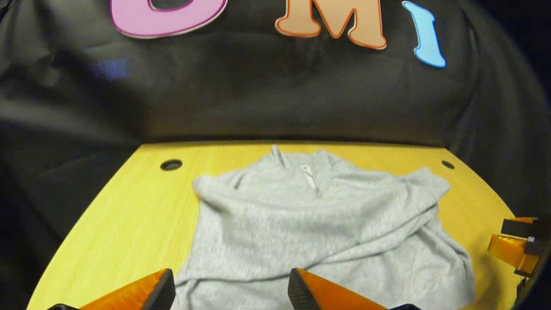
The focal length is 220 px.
sensor-to-yellow tabletop at (123, 219) distance (inches) = 11.3
Euclidean distance pixel (103, 41) to the grey garment at (316, 253) (inches) = 24.2
est. distance pixel (72, 178) to the yellow tabletop at (123, 219) (inches) = 13.6
closest to lens, the grey garment at (316, 253) or pixel (103, 41) = grey garment at (316, 253)
